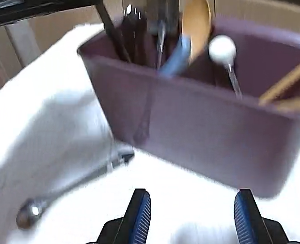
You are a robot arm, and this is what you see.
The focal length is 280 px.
Find the depth of the white ball-ended stick at (222, 49).
=> around 19.9 centimeters
Which lies at the greater depth: the surface at (119, 84) or the dark purple plastic utensil bin at (216, 129)?
=> the surface at (119, 84)
Quick one: depth of the wooden spoon at (197, 21)?
=> around 20.5 centimeters
Can you tell how far the surface at (162, 149) is from the camera?
=> around 23.6 centimeters
For the silver metal spoon at (67, 188) and the surface at (182, 230), whose distance to the camera is larger?
=> the silver metal spoon at (67, 188)
whats closer to the camera the surface at (292, 82) or the surface at (66, 204)
=> the surface at (292, 82)
Distance of the surface at (83, 182) from the lens?
=> around 24.9 centimeters
Say whether the surface at (237, 148) is located less than 10 centimeters from the camera that shot this. Yes or no?
=> no
